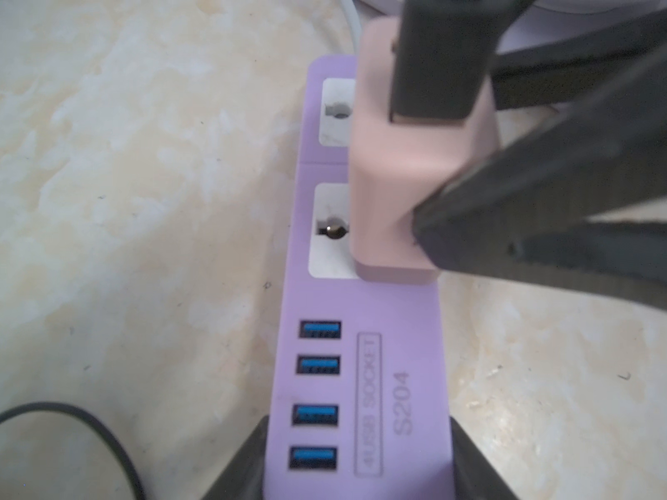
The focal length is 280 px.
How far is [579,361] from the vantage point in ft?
0.351

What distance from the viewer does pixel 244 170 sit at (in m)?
0.133

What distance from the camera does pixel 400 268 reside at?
79mm

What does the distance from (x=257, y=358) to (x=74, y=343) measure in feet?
0.216

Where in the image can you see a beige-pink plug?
[394,208]

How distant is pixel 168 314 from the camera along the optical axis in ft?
0.357

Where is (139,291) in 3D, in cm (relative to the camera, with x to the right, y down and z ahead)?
(-7.6, 1.5, 11.2)

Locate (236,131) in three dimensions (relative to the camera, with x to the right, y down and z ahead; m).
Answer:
(-0.047, -0.055, 0.141)

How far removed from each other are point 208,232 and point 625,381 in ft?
0.584

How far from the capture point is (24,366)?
0.101 meters

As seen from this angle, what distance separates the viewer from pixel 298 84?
154mm

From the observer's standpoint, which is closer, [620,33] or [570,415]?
[620,33]

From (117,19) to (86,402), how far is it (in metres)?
0.189

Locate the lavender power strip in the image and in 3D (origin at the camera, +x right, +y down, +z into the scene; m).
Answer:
[356, 389], at (0.006, 0.035, 0.074)

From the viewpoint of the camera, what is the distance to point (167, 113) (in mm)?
144

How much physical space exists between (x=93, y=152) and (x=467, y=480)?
18.3 cm

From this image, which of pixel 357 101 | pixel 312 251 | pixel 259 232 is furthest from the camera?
pixel 259 232

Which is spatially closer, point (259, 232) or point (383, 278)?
point (383, 278)

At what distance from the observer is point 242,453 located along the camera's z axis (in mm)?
70
